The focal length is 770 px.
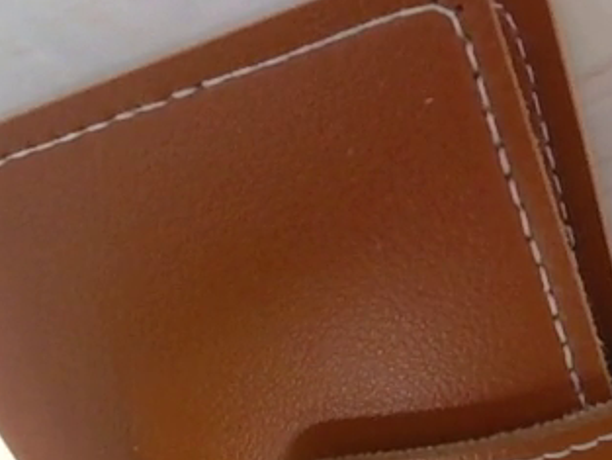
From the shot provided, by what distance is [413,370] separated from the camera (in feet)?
0.25

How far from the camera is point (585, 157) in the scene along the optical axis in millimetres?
73

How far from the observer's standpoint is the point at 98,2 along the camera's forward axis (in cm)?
8.8

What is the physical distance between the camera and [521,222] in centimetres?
6.8

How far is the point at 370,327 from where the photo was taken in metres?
0.08

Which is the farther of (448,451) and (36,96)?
(36,96)

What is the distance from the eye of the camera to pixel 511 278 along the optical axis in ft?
0.23

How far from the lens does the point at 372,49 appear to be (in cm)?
6.7

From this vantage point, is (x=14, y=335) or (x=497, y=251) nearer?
(x=497, y=251)

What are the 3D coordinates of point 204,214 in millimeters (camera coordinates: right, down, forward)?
(-10, -1, 78)

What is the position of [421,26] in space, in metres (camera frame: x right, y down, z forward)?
(0.010, -0.017, 0.066)

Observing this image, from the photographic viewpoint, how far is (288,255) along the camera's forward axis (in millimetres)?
76

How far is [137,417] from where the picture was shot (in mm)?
89

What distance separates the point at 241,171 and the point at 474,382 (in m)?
0.03

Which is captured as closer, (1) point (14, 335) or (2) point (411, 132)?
(2) point (411, 132)

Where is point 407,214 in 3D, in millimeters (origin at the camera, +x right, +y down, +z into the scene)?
(10, -1, 71)

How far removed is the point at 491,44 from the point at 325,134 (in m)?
0.02

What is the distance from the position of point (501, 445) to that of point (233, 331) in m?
0.03

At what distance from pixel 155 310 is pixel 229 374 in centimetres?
1.0
